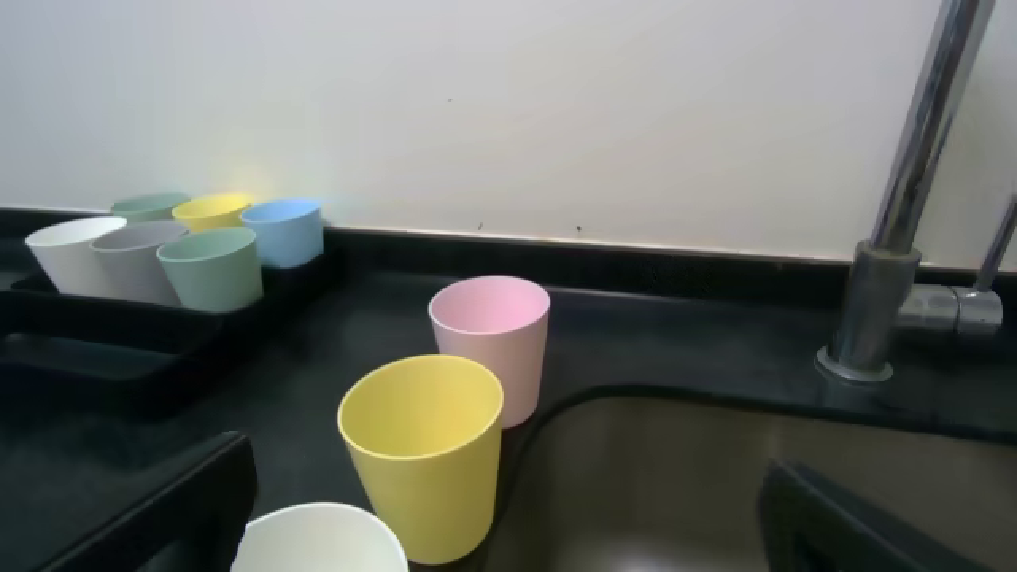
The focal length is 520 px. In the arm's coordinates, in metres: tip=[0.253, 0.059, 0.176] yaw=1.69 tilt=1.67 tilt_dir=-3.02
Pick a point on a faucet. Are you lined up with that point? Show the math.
Faucet: at (919, 175)
Where the gripper would land, going straight down: below the picture
Gap right in the picture ≈ 0.247 m
Gap up in the picture ≈ 0.279 m
Picture right, in the arm's axes = (cos(yaw), sin(yaw)) = (cos(1.69), sin(1.69)) = (-0.119, 0.993)
Picture up, in the arm's axes = (-sin(yaw), cos(yaw)) = (-0.993, -0.119)
Move = gap right × picture right + gap up × picture up = 0.247 × (-0.119, 0.993) + 0.279 × (-0.993, -0.119) = (-0.306, 0.212) m
New position = tip + move = (0.253, 0.059) + (-0.306, 0.212) = (-0.053, 0.271) m
Distance to move = √((-0.306)² + 0.212²) = 0.372 m
Lined up (within 0.02 m)? 0.372 ≥ 0.02, so no
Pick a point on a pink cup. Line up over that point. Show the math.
Pink cup: at (491, 343)
Where the gripper would land, going straight down: below the picture
Gap right in the picture ≈ -0.031 m
Gap up in the picture ≈ 0.186 m
Picture right, in the arm's axes = (cos(yaw), sin(yaw)) = (cos(1.69), sin(1.69)) = (-0.119, 0.993)
Picture up, in the arm's axes = (-sin(yaw), cos(yaw)) = (-0.993, -0.119)
Move = gap right × picture right + gap up × picture up = -0.031 × (-0.119, 0.993) + 0.186 × (-0.993, -0.119) = (-0.181, -0.053) m
New position = tip + move = (0.253, 0.059) + (-0.181, -0.053) = (0.072, 0.006) m
Distance to move = √((-0.181)² + (-0.053)²) = 0.189 m
Already lined up (within 0.02 m)? 0.189 ≥ 0.02, so no
